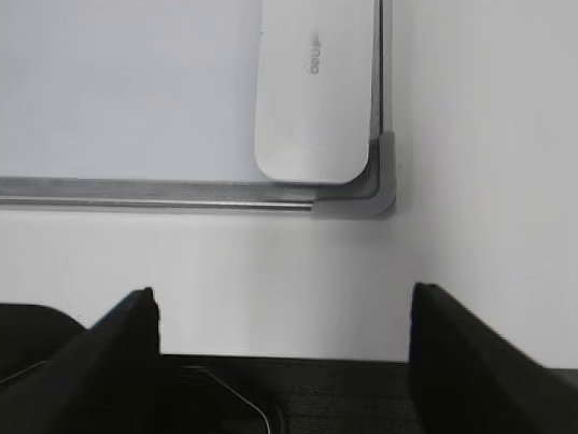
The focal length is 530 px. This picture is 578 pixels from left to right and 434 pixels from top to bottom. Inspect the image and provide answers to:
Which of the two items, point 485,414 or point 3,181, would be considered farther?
point 3,181

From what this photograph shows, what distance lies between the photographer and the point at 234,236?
30.6cm

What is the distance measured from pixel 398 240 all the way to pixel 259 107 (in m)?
0.108

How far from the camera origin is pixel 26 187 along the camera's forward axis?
310 mm

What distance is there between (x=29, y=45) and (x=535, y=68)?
12.02 inches

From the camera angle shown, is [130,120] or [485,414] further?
[130,120]

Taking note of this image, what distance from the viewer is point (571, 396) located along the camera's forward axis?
7.6cm

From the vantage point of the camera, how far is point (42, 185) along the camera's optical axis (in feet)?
1.016

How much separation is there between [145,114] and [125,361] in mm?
241

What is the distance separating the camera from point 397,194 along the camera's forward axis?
30.5cm

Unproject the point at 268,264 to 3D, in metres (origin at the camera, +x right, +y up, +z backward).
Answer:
(-0.012, -0.027, -0.303)

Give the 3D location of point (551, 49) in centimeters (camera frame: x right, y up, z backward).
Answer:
(15.5, 9.9, -31.5)

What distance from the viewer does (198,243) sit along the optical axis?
0.307 meters

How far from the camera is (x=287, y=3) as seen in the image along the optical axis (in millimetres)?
289

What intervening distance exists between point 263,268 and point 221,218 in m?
0.039

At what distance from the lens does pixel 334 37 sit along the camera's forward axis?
283mm

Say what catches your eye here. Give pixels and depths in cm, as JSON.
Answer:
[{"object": "white table", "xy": [499, 135], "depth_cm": 30.8}, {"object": "board", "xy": [102, 69], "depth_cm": 32.1}]
